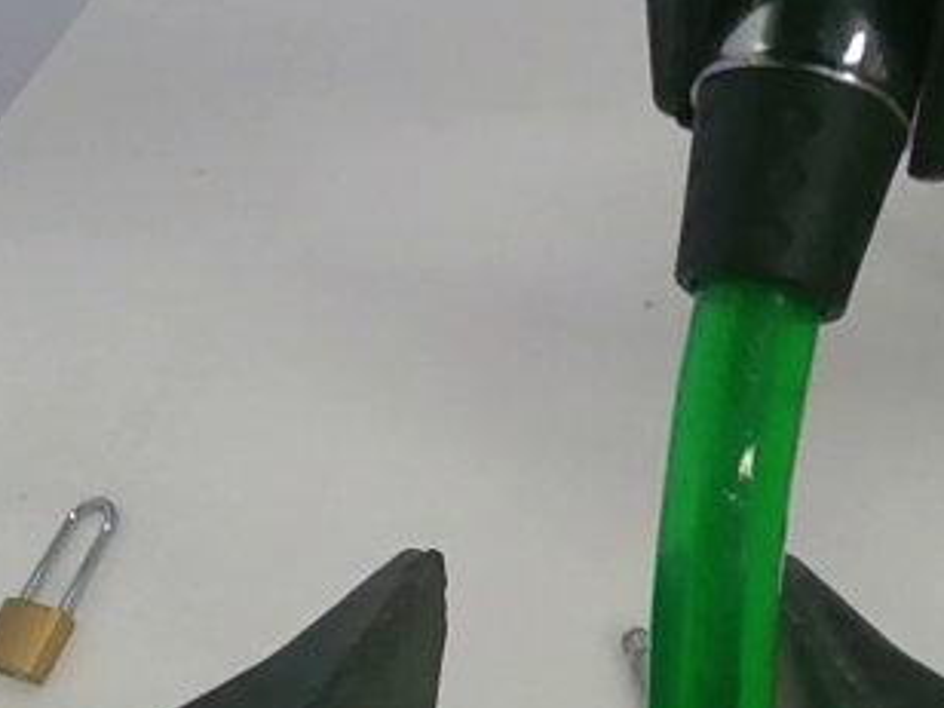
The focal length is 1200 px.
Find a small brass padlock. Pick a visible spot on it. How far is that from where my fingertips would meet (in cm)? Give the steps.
Where the fingertips would meet: pixel (593, 577), depth: about 14.9 cm
Small brass padlock: pixel (26, 639), depth: about 43.0 cm
Ahead = object depth - fingertip depth = 43.0 - 14.9 = 28.1 cm
Right of the fingertips: about -21.4 cm
Down from the fingertips: about 5.8 cm
Total distance = sqrt(ahead^2 + right^2 + down^2) = sqrt(28.1^2 + (-21.4)^2 + 5.8^2) = 35.8 cm
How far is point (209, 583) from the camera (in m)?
0.432
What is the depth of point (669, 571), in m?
0.114
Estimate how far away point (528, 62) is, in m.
0.526
